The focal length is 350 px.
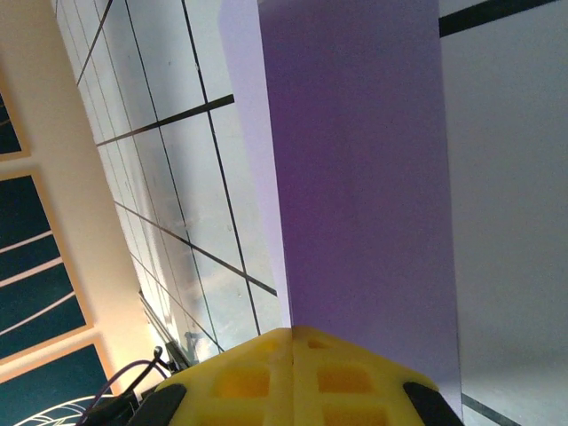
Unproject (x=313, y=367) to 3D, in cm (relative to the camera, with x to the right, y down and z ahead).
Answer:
(0.6, 3.0, 6.9)

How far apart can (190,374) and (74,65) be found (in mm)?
627

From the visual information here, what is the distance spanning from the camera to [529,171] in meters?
0.070

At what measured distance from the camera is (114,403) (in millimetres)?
425

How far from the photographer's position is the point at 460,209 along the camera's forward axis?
0.279ft

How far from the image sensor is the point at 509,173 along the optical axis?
2.89 inches

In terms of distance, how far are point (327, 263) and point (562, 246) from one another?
50mm

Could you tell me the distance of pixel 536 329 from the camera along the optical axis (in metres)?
0.078

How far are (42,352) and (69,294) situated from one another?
4.69 inches

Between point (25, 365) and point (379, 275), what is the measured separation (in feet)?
2.612

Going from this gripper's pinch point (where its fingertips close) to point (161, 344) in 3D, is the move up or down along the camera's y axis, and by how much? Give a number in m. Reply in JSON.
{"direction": "down", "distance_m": 0.213}

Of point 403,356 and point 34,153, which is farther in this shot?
point 34,153

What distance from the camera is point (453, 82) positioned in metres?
0.077

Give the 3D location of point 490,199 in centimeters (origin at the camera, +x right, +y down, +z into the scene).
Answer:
(4.6, -0.4, 7.8)

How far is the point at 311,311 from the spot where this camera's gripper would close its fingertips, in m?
0.011

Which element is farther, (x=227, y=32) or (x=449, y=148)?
(x=227, y=32)

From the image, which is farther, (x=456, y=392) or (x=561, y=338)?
(x=456, y=392)

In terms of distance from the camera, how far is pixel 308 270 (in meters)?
0.090

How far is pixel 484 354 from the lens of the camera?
0.092 meters

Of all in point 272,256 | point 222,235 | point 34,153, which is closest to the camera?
point 272,256

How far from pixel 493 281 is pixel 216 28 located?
0.479 feet

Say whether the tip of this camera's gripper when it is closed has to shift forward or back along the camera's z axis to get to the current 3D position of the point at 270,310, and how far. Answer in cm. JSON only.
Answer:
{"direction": "forward", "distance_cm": 10.7}

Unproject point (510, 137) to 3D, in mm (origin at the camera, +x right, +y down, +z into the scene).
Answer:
(46, -16, 71)

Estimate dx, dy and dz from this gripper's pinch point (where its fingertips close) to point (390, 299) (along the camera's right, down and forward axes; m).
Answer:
(0.027, -0.012, 0.002)

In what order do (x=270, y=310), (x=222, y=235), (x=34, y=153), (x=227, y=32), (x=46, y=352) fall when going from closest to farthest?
(x=227, y=32) < (x=270, y=310) < (x=222, y=235) < (x=34, y=153) < (x=46, y=352)

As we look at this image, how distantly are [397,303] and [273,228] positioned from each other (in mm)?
81

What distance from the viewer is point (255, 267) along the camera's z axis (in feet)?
0.648
